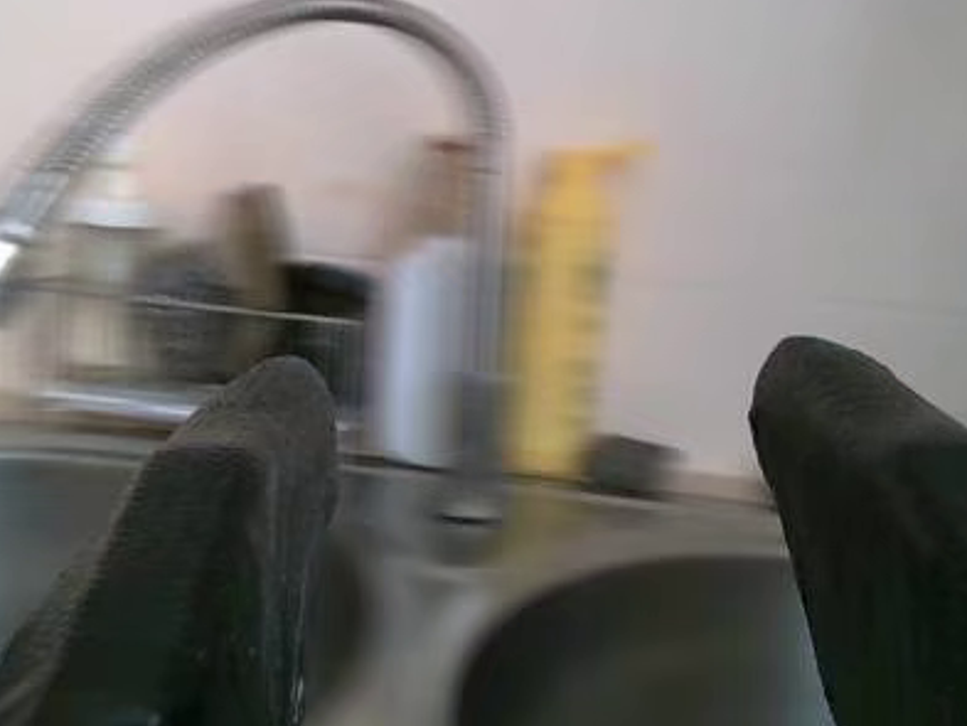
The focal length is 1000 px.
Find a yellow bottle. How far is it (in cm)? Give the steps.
Position in the image: (569, 227)
Edges: (530, 470), (590, 148)
Size in pixels = sqrt((590 - 530)**2 + (470 - 148)**2) = 328 px
Actual size ~ 19.0 cm
Distance = focal length * actual size / size in pixels = 1000 * 19.0 / 328 = 57.9 cm
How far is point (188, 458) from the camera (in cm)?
7.4
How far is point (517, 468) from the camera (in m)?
0.581
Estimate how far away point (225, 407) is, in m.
0.085
